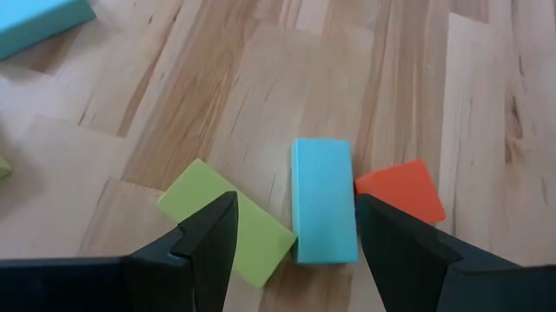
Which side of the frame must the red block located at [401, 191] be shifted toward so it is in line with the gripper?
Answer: left
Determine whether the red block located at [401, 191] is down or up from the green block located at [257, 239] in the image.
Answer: up
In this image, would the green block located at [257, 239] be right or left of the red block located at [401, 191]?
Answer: left
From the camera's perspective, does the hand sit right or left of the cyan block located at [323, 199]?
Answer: left
